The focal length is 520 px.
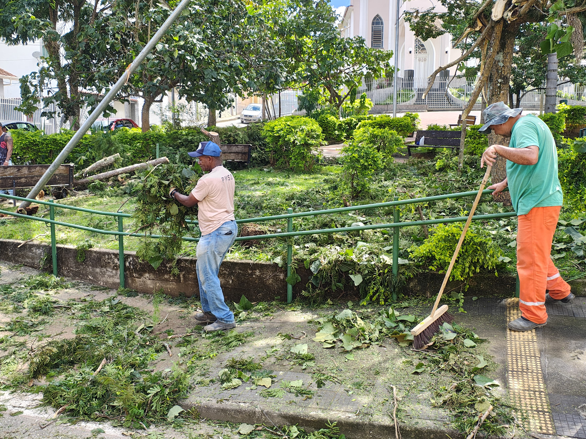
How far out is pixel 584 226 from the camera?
5.67 meters

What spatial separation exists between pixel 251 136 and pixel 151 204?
10.3 metres

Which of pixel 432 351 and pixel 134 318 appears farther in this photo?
pixel 134 318

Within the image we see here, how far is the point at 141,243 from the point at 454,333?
4.22m

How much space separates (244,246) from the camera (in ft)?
22.5

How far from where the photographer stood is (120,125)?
2286cm

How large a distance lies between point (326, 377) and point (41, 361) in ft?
9.03

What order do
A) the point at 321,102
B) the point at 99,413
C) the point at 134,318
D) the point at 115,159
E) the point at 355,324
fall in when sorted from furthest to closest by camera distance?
the point at 321,102
the point at 115,159
the point at 134,318
the point at 355,324
the point at 99,413

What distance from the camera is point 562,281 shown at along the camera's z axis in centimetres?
473

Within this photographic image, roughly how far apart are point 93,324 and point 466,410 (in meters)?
4.13

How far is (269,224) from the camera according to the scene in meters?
7.52

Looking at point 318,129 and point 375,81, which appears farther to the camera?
point 375,81

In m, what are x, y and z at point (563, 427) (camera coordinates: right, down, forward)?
(1.71, 1.32, 3.33)

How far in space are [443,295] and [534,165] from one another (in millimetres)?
1618

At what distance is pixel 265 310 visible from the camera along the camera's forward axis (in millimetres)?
5972

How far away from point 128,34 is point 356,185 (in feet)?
28.7

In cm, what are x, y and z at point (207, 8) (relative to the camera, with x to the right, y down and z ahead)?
(-225, -559, 1364)

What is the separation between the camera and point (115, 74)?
13.6 meters

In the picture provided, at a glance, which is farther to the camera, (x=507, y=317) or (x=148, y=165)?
(x=148, y=165)

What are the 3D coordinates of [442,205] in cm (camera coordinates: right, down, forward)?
(220, -20, 770)

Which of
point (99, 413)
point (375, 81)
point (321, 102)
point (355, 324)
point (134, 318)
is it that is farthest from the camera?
point (375, 81)

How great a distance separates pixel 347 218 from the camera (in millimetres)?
7116

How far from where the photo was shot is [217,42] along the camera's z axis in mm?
14207
